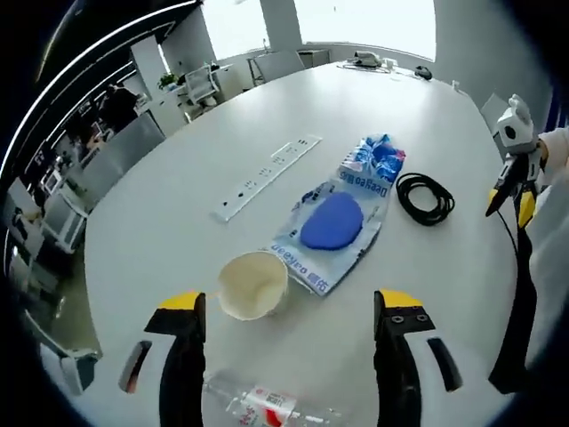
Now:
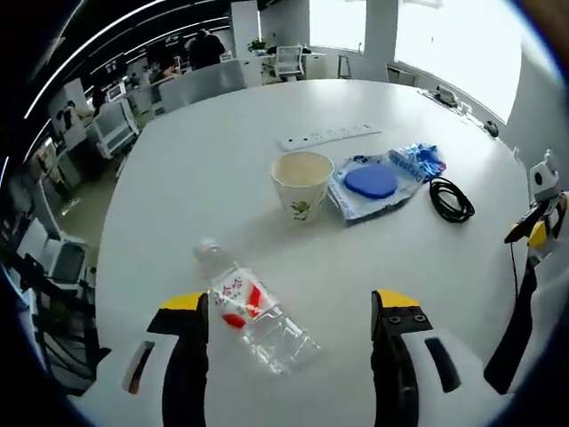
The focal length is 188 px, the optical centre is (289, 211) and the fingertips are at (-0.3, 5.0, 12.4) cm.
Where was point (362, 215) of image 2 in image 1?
[337, 280]
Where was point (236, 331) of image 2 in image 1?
out of view
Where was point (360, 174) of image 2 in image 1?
[317, 223]
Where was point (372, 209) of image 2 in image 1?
[345, 266]
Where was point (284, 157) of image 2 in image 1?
[227, 268]
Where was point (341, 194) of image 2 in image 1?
[305, 262]
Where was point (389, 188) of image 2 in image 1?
[355, 225]
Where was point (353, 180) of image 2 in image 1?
[311, 236]
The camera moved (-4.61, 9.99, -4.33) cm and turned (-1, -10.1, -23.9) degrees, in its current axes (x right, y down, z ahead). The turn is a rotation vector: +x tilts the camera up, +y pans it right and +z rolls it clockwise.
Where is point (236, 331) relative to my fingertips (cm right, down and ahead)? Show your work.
Same point in image 1: out of view, so can't triangulate
Estimated depth ≈ 13.4 cm
Right of the camera ≈ -4.6 cm
Down from the camera ≈ 10.4 cm
From the fingertips = (right, down, depth) - fingertips = (-4.6, 10.4, 13.4) - (-0.3, 5.0, 12.4) = (-4.3, 5.4, 1.0) cm
Between the fingers? no
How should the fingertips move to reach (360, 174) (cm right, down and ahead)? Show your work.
Same point in image 1: (317, 223)
Lens distortion: small
With the camera's turn undone = (317, 223) rotated by (1, 10.1, 23.9) degrees = (344, 238)
Disparity in y = 238 - 174 = 64 px
Pixels from centre = 238 - 211 = 27 px
Depth = (focal length · move down - pixels from centre · move ahead) / disparity = (188 · 9.99 - 27 · (-4.33)) / 64 = (1878.12 - (-116.91)) / 64 = 1995.03 / 64 = 31.2 cm
Right of the camera ≈ 12.5 cm
Down from the camera ≈ -6.4 cm
From the fingertips = (right, down, depth) - fingertips = (12.5, -6.4, 31.2) - (-0.3, 5.0, 12.4) = (12.8, -11.4, 18.8) cm
Between the fingers? no
